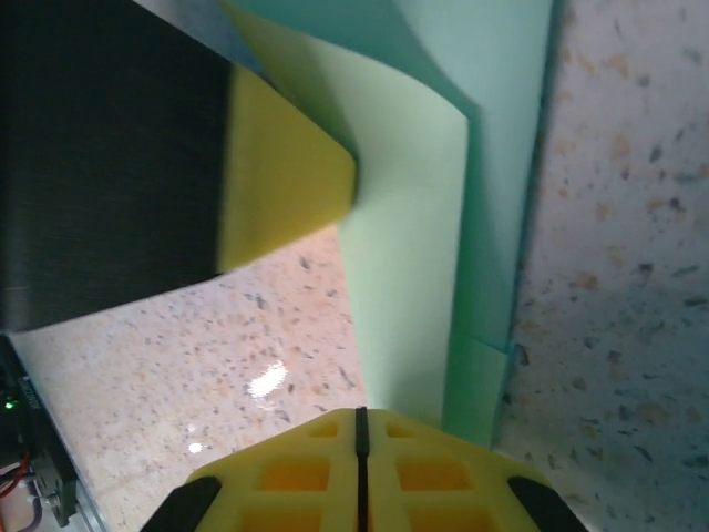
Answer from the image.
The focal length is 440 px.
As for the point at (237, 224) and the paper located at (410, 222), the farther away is the paper located at (410, 222).
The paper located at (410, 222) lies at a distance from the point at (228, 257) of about 4.2 centimetres.
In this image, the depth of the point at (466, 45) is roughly 8.3 centimetres.
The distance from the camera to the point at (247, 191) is 7.5 centimetres.
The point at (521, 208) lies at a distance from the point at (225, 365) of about 12.3 centimetres.
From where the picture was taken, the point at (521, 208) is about 8.2 centimetres away.
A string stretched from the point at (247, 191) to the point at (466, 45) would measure 5.0 centimetres.
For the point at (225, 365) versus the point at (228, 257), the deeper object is the point at (225, 365).
